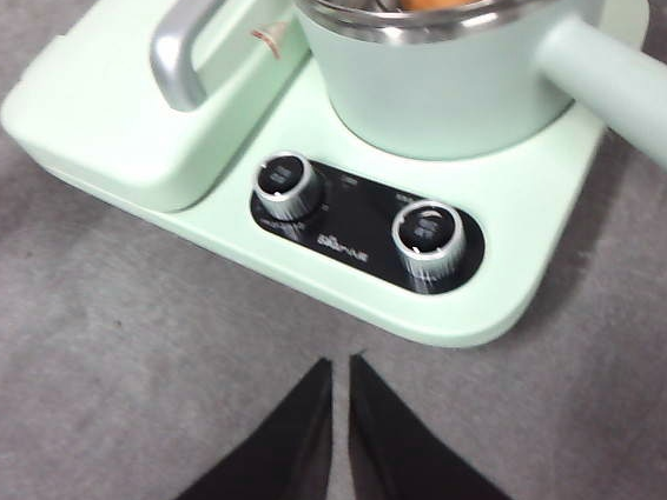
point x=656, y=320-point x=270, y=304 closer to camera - Point x=656, y=320
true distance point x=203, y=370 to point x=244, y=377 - 3 centimeters
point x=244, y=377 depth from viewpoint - 32 centimeters
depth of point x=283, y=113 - 33 centimeters
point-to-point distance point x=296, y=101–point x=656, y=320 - 24 centimeters
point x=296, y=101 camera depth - 34 centimeters
